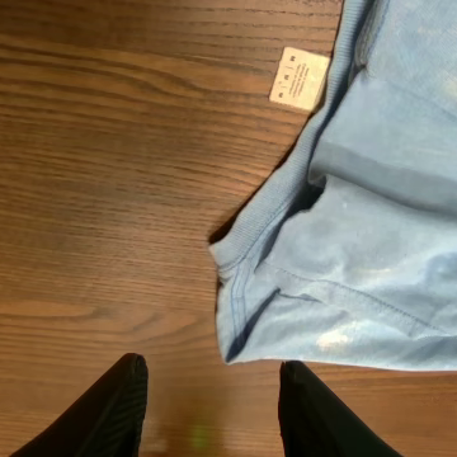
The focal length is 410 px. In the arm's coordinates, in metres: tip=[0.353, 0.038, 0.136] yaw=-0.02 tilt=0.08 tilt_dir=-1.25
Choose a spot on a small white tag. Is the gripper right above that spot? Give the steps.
Small white tag: at (297, 86)
Spot straight below the gripper: (208, 155)
Offset right in the image ≈ 0.043 m
Offset up in the image ≈ 0.036 m
Image right, in the arm's axes = (cos(yaw), sin(yaw)) = (cos(-0.02), sin(-0.02)) = (1.000, -0.020)
Image up, in the arm's axes = (-sin(yaw), cos(yaw)) = (0.020, 1.000)
Move = offset right × image right + offset up × image up = 0.043 × (1.000, -0.020) + 0.036 × (0.020, 1.000) = (0.044, 0.035) m
Goal = tip + move = (0.353, 0.038) + (0.044, 0.035) = (0.397, 0.073) m
Length of the move = √(0.044² + 0.035²) = 0.056 m
Lined up (within 0.02 m)? 0.056 ≥ 0.02, so no
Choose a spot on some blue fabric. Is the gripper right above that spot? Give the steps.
Blue fabric: at (441, 271)
Spot straight below the gripper: (208, 155)
Offset right in the image ≈ 0.150 m
Offset up in the image ≈ -0.078 m
Image right, in the arm's axes = (cos(yaw), sin(yaw)) = (cos(-0.02), sin(-0.02)) = (1.000, -0.020)
Image up, in the arm's axes = (-sin(yaw), cos(yaw)) = (0.020, 1.000)
Move = offset right × image right + offset up × image up = 0.150 × (1.000, -0.020) + (-0.078) × (0.020, 1.000) = (0.148, -0.081) m
Goal = tip + move = (0.353, 0.038) + (0.148, -0.081) = (0.501, -0.043) m
Length of the move = √(0.148² + (-0.081)²) = 0.169 m
Lined up (within 0.02 m)? 0.169 ≥ 0.02, so no
